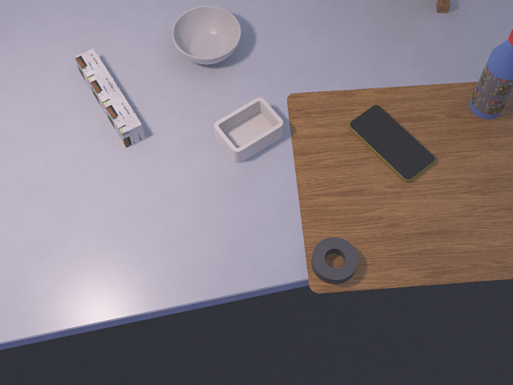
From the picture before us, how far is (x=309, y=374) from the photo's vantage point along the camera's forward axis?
1979 mm

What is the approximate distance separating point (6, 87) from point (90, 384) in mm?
994

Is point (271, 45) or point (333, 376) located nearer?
point (271, 45)

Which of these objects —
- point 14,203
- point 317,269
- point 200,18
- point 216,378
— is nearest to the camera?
point 317,269

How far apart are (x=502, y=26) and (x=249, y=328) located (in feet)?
3.602

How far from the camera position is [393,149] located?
120.0 cm

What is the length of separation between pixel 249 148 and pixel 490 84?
0.406 m

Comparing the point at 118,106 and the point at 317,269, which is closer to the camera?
the point at 317,269

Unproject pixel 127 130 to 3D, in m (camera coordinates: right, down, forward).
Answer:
(-0.212, -0.102, 1.175)

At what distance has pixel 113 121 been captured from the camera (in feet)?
3.921

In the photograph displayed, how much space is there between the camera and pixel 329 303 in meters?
2.076

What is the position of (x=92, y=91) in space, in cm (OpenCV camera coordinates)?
(-28.6, -17.7, 125.0)

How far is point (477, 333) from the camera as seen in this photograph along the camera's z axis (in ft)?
6.679

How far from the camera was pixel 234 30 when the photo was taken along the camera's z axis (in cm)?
129.7

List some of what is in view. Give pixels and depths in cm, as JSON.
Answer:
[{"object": "cube", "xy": [442, 6], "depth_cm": 133.9}, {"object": "box", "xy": [110, 98], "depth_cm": 120.5}]

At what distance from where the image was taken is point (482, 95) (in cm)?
119.7

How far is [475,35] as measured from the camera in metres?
1.329

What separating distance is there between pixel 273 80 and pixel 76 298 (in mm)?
509
